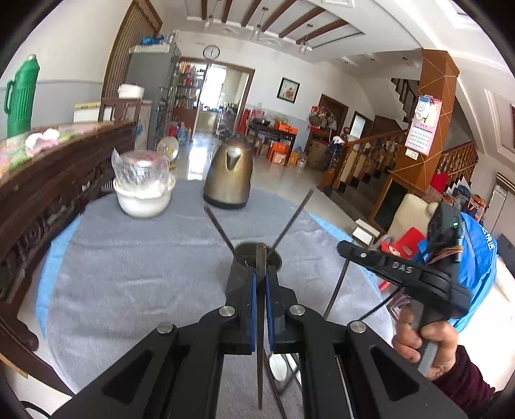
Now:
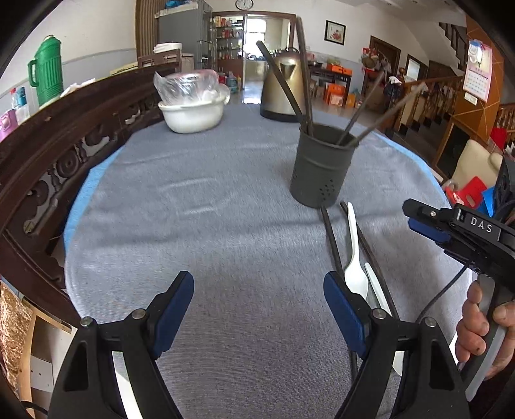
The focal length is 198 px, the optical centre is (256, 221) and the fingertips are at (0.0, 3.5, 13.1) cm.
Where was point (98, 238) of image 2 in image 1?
[73, 326]
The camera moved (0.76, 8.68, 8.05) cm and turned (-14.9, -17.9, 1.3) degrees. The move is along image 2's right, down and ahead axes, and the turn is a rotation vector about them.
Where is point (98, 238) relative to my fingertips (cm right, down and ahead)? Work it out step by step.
In image 1: (73, 326)
Lens distortion: too large to triangulate
Estimated depth ≈ 21.3 cm
Right of the camera ≈ -22.4 cm
Down from the camera ≈ 2.5 cm
Offset = (right, down, depth) - fingertips = (-22.4, 2.5, 21.3) - (0.0, 3.5, 13.1) = (-22.4, -1.0, 8.2) cm
Between the fingers? no
